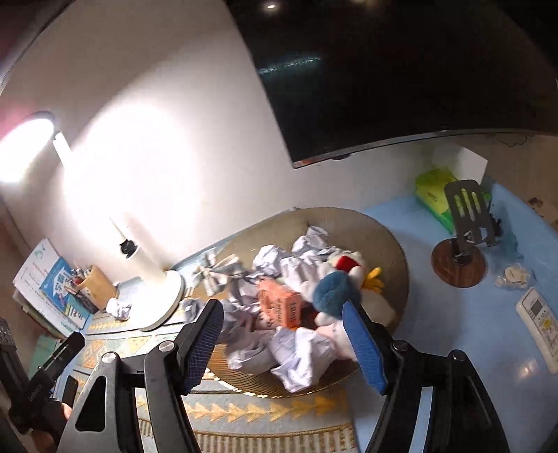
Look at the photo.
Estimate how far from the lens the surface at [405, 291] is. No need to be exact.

The surface at [405, 291] sits about 7 in away.

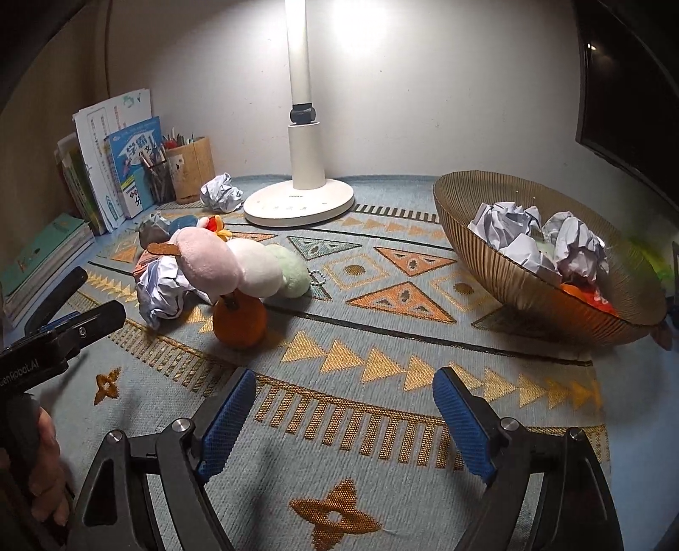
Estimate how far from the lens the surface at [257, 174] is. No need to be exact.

The surface at [257, 174] sits about 18 in away.

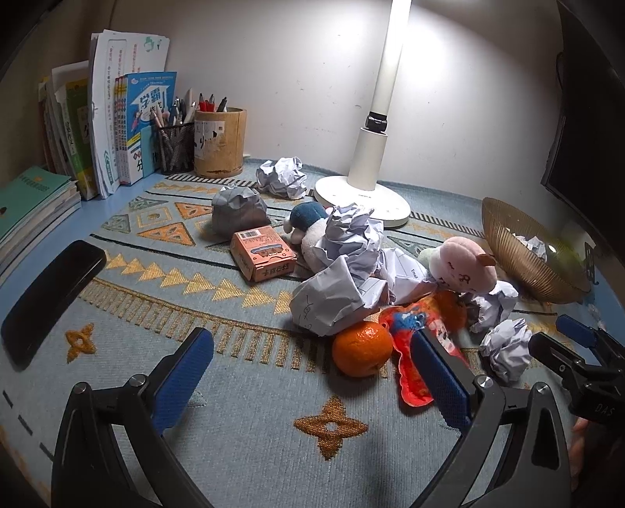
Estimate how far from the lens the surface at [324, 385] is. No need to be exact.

The surface at [324, 385] sits about 6 in away.

